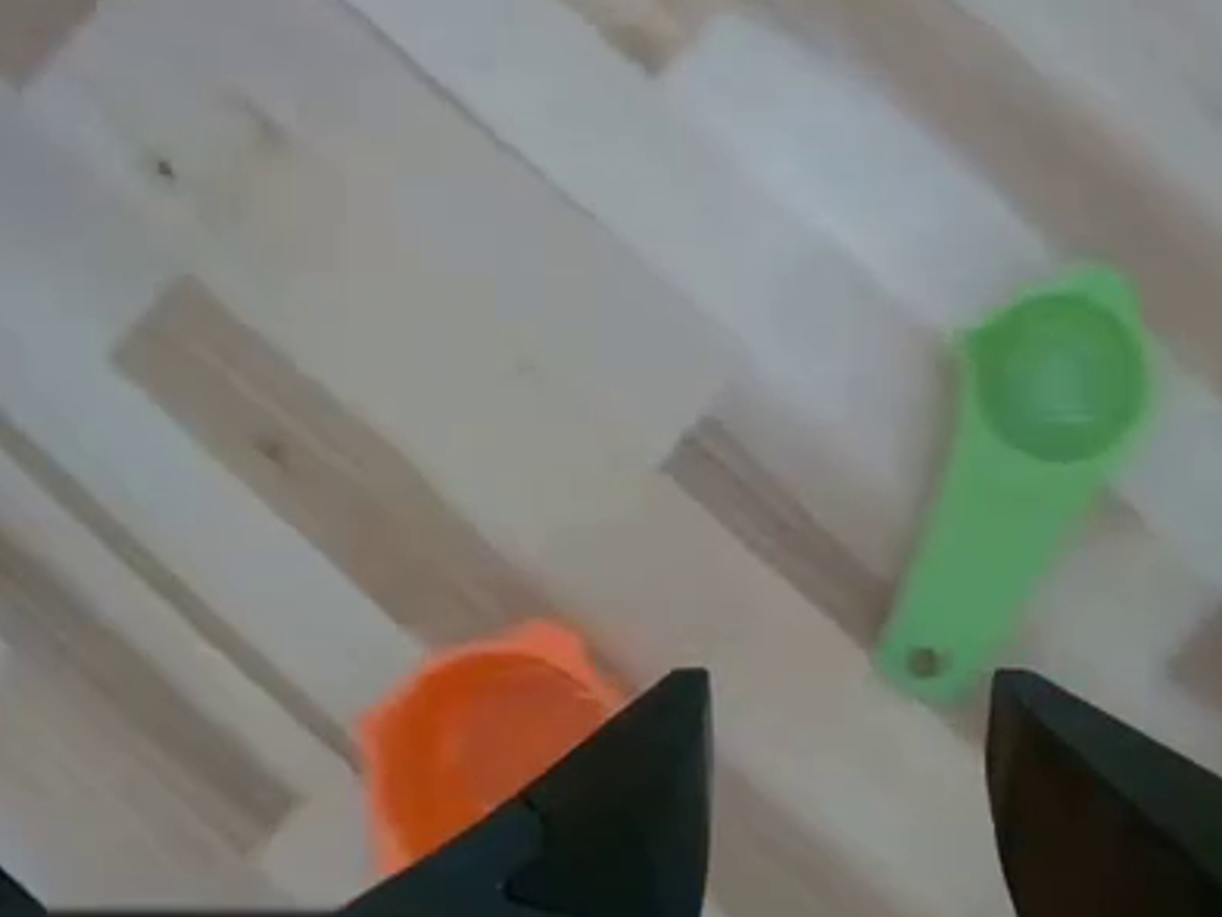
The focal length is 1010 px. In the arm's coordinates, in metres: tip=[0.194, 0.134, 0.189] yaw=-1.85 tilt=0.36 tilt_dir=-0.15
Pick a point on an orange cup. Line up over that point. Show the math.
Orange cup: pixel (506, 703)
Going straight down, the gripper lands at: (823, 604)
Offset right in the image ≈ -0.097 m
Offset up in the image ≈ -0.030 m
Image right, in the arm's axes = (cos(yaw), sin(yaw)) = (cos(-1.85), sin(-1.85)) = (-0.276, -0.961)
Image up, in the arm's axes = (-sin(yaw), cos(yaw)) = (0.961, -0.276)
Move = offset right · image right + offset up · image up = -0.097 · (-0.276, -0.961) + (-0.030) · (0.961, -0.276) = (-0.002, 0.101) m
New position = tip + move = (0.194, 0.134) + (-0.002, 0.101) = (0.192, 0.235) m
Distance to move = √((-0.002)² + 0.101²) = 0.101 m
Lined up before moving (within 0.02 m)? 0.101 ≥ 0.02, so no
